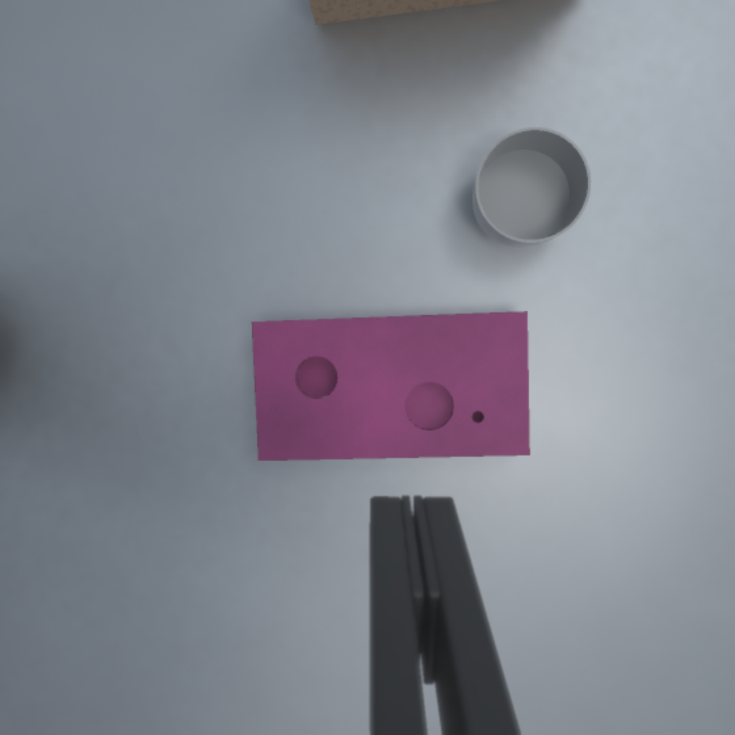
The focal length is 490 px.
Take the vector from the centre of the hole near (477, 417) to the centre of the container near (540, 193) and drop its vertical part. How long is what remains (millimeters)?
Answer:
102
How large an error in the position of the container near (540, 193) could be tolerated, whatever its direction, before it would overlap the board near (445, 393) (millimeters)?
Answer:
29
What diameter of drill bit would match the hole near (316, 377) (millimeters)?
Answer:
20
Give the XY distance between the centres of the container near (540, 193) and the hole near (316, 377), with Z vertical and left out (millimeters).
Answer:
124
